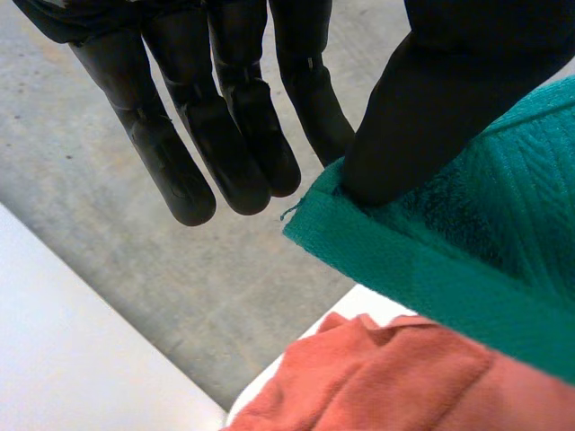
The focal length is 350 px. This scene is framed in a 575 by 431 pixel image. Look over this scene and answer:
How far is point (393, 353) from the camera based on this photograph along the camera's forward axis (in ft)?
0.95

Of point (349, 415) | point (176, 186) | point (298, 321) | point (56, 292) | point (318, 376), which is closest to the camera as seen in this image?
point (176, 186)

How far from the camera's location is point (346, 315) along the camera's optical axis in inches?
21.23

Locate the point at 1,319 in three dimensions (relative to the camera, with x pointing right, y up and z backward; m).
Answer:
(-0.353, -0.124, -0.430)

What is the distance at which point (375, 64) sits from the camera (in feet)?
1.85

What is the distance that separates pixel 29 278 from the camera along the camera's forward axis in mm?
488

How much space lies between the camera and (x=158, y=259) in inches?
22.56

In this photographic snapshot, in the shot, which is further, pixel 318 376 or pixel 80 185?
pixel 80 185

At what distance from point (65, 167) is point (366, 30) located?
52.0cm

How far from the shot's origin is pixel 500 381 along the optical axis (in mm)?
237

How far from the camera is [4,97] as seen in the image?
0.53 metres

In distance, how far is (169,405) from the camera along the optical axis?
511 mm

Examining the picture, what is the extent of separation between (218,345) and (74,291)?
240mm

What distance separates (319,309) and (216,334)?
18.0cm

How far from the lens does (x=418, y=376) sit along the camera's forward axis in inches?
10.55

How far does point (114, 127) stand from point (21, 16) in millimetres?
204

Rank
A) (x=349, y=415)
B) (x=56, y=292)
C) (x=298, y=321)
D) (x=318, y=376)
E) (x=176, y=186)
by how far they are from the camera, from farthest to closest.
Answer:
(x=298, y=321) → (x=56, y=292) → (x=318, y=376) → (x=349, y=415) → (x=176, y=186)

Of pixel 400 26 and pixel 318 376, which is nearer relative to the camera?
pixel 318 376

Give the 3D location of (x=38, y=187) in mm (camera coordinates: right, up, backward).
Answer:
(-392, 49, -547)

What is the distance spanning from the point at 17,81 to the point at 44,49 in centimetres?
6.3

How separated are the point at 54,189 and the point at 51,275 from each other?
0.13 metres

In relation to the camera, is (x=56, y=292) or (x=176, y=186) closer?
(x=176, y=186)

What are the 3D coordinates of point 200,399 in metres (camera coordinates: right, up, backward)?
(-0.143, -0.295, -0.572)
